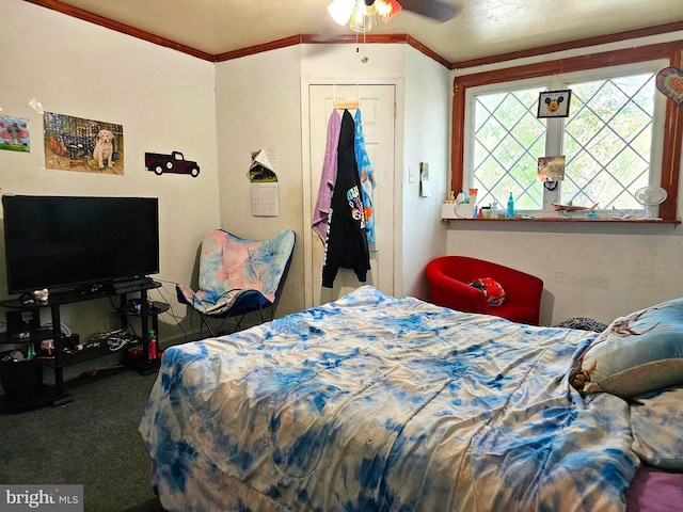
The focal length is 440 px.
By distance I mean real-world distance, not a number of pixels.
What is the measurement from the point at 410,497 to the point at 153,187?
3.10 meters

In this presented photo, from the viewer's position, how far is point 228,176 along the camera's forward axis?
390 cm

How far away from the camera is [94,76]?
3039 millimetres

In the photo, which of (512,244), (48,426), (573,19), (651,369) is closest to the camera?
(651,369)

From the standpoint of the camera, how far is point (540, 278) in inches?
146

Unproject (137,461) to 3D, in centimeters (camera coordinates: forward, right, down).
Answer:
(202, -93, 93)

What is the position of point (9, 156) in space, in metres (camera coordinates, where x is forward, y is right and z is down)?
(2.64, -1.98, -0.59)

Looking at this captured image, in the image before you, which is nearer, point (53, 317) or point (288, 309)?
point (53, 317)

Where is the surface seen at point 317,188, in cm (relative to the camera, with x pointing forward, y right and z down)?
(354, -19, -54)

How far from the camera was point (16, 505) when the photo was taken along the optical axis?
1.64 metres

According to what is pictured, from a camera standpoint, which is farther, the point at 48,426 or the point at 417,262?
the point at 417,262

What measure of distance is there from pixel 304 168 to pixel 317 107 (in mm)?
478

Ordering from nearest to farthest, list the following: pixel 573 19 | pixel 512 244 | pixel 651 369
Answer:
pixel 651 369 → pixel 573 19 → pixel 512 244

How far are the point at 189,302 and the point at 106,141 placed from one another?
1272 mm

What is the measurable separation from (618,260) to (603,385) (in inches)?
101

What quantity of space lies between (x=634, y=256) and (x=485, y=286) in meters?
1.12

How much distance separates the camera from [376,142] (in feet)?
11.4

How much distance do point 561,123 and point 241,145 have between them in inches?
105

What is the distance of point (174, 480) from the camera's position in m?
1.54

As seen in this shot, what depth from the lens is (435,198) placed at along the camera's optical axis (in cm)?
397

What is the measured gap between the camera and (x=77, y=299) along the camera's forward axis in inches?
105

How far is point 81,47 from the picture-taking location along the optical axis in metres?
2.96

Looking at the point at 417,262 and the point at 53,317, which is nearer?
the point at 53,317
